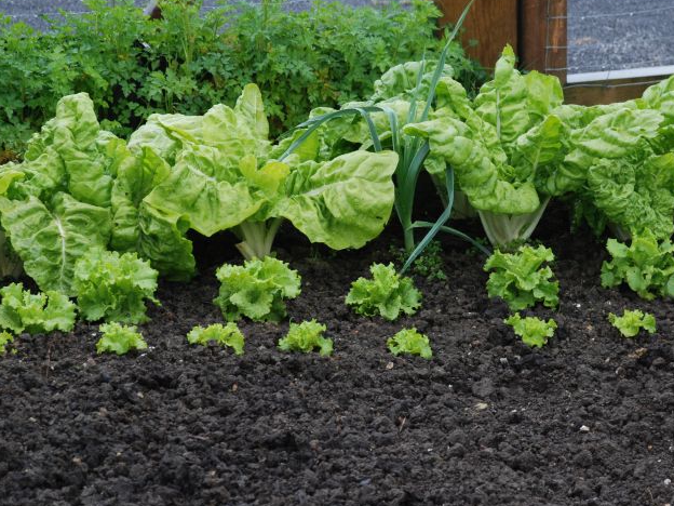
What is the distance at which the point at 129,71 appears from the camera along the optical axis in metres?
4.26

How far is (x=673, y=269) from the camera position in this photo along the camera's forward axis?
337 centimetres

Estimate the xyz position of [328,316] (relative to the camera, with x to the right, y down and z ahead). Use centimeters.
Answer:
(-2, 19, 331)

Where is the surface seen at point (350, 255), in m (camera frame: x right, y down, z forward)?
(0.04, 0.01, 3.61)

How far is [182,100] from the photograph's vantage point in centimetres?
430

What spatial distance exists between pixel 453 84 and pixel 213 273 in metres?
0.98

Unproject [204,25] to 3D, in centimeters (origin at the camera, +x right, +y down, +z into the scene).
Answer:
(-51, -88, 433)

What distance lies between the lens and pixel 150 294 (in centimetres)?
321

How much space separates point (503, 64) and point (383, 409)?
135cm

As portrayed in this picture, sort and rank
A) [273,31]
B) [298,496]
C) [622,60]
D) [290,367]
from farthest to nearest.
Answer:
[622,60] > [273,31] > [290,367] > [298,496]

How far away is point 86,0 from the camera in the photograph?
4.28m

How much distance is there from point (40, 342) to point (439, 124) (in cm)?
128

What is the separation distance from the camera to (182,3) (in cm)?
422

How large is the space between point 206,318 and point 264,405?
517 mm

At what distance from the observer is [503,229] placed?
3579 millimetres

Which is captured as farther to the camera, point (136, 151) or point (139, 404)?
point (136, 151)

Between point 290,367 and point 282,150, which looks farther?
point 282,150

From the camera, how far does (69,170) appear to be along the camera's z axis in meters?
3.39

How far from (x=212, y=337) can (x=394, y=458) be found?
28.3 inches

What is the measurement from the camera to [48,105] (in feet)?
13.6

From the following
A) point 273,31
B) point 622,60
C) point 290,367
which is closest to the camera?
point 290,367

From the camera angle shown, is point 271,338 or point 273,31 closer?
point 271,338

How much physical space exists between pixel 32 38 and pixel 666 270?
250 centimetres
